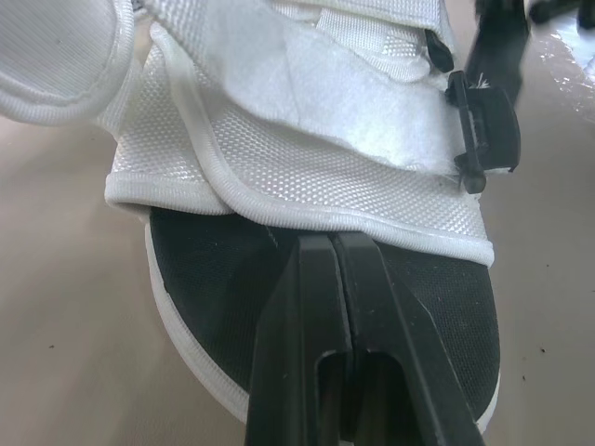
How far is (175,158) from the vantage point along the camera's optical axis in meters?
0.10

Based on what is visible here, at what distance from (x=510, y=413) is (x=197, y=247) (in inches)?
3.47

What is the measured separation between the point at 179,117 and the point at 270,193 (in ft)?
0.12

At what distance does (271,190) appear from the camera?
9.6cm

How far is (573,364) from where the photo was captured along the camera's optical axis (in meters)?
0.10

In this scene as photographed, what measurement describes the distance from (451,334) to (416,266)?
2.1cm

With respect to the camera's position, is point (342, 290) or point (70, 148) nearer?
point (342, 290)

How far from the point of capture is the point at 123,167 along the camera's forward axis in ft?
0.32

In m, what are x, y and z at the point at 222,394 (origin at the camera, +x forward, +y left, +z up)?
(0.085, 0.018, -0.040)

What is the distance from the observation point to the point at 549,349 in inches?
3.95

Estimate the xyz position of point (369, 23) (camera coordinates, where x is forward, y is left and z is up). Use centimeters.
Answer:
(12.4, -2.4, 6.8)

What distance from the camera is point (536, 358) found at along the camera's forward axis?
0.321ft

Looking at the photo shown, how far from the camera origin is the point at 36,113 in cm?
7.4

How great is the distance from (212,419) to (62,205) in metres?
0.07

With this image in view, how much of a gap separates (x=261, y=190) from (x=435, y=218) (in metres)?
0.06

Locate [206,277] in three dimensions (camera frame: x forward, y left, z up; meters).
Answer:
(0.092, 0.023, -0.014)

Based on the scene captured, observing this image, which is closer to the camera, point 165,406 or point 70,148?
point 165,406

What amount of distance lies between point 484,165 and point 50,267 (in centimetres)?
12.0

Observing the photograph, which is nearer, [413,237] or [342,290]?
[342,290]

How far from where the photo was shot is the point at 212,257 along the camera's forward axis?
9.4 cm

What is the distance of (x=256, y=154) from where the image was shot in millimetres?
100
